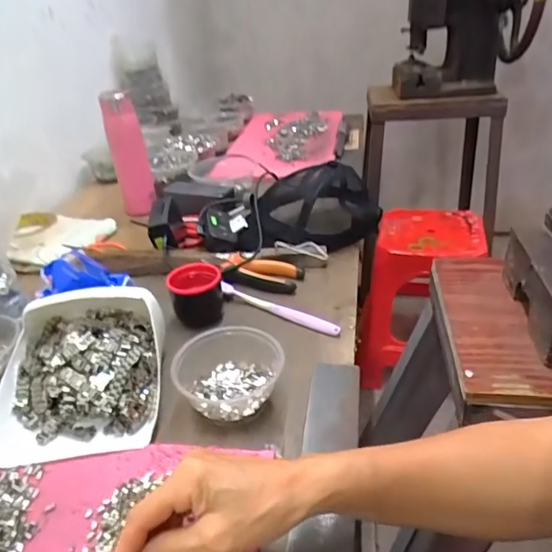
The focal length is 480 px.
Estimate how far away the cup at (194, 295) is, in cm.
60.7
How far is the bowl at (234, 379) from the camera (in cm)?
48.7
